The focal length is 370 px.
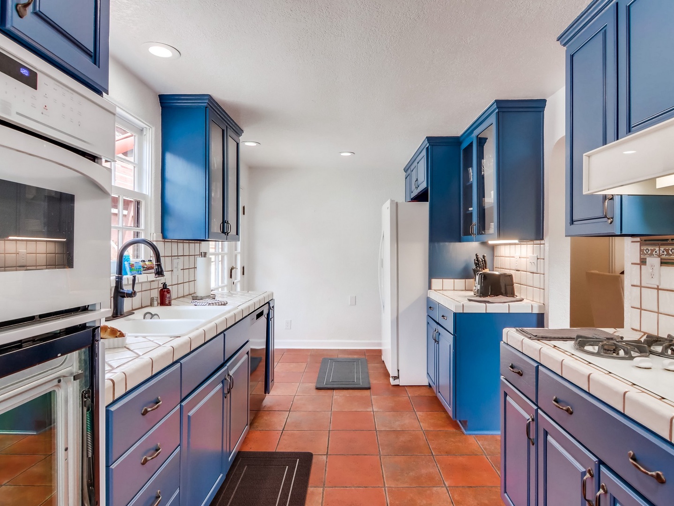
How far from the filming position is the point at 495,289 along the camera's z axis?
9.50ft

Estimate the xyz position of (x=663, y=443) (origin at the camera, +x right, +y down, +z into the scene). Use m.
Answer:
(0.76, 0.44, 0.85)

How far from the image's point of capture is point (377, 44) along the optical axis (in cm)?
192

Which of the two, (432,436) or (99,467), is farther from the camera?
(432,436)

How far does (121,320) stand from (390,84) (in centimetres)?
207

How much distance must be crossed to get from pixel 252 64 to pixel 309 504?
2.40 meters

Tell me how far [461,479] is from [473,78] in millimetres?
2367

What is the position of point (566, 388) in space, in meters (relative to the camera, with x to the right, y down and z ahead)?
(0.76, 0.45, 1.21)

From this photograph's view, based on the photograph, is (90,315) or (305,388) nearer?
(90,315)

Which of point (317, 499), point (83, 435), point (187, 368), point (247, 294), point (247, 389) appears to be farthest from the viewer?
point (247, 294)

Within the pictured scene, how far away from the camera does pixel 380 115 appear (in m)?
2.95

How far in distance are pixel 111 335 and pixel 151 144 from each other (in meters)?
1.53

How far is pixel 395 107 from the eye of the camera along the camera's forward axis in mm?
2756

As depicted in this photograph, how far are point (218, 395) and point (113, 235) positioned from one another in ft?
3.57

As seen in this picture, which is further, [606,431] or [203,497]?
[203,497]

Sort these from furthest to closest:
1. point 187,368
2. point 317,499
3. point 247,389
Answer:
1. point 247,389
2. point 317,499
3. point 187,368

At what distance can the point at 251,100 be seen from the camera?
8.79 feet

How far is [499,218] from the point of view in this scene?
2.62m

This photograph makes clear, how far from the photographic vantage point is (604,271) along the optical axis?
352 cm

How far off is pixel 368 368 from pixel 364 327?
914 mm

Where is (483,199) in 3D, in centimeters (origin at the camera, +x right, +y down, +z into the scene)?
(117, -42, 294)

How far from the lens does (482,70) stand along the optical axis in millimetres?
2163

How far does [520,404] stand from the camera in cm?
155
